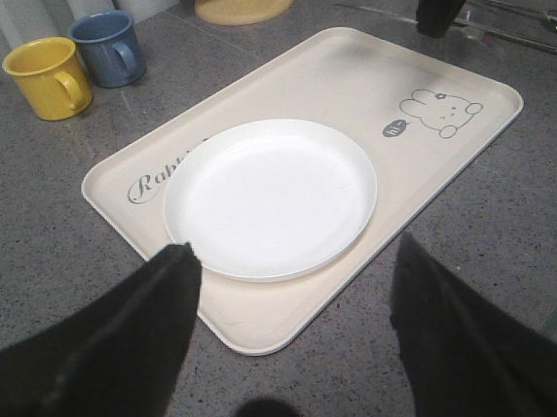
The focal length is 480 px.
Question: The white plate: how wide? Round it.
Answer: Around 18 cm.

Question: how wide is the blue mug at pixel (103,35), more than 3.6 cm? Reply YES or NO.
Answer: YES.

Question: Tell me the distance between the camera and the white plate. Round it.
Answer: Around 43 cm.

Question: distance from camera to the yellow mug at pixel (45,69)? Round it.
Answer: Around 50 cm.

